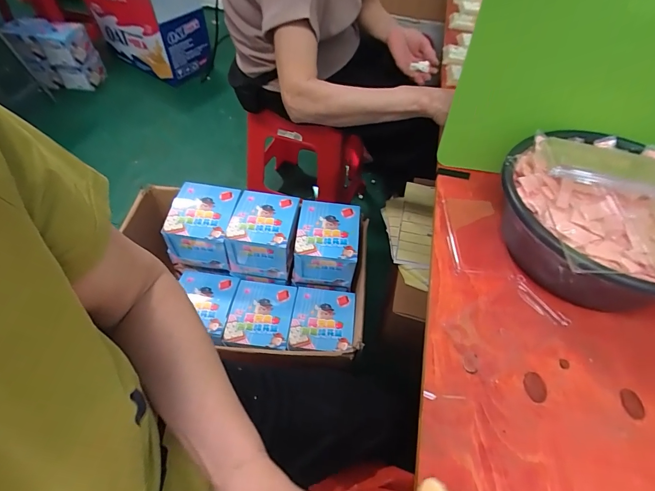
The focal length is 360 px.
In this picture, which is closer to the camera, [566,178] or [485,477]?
[485,477]

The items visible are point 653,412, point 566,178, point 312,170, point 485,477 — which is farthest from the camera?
point 312,170

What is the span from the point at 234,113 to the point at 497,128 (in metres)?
1.193

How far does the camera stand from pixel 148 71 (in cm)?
185.7

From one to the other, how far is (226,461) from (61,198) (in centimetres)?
21.1

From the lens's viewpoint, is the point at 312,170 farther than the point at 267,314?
Yes

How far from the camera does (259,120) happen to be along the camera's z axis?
3.332 feet

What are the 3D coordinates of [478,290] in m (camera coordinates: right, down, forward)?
(0.191, 0.056, 0.456)

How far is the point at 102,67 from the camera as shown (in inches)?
73.37

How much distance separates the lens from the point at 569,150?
470 millimetres

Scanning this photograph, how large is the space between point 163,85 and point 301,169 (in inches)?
39.05

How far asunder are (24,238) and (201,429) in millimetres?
187

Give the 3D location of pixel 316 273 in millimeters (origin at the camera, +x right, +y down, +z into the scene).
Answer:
(-28, 67, 866)

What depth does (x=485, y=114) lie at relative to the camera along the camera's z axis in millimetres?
675

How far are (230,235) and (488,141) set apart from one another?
58.2cm

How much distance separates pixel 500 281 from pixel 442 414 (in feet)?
0.633

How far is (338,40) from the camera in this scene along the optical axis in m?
0.821

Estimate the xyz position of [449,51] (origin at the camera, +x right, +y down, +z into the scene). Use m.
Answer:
(0.295, -0.467, 0.871)

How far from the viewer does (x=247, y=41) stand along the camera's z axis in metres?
0.774

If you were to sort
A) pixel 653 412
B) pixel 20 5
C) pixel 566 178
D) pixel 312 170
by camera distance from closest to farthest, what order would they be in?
pixel 653 412, pixel 566 178, pixel 312 170, pixel 20 5

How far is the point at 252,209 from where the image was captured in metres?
0.855

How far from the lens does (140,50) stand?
178.9cm

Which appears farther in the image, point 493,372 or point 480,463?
point 493,372
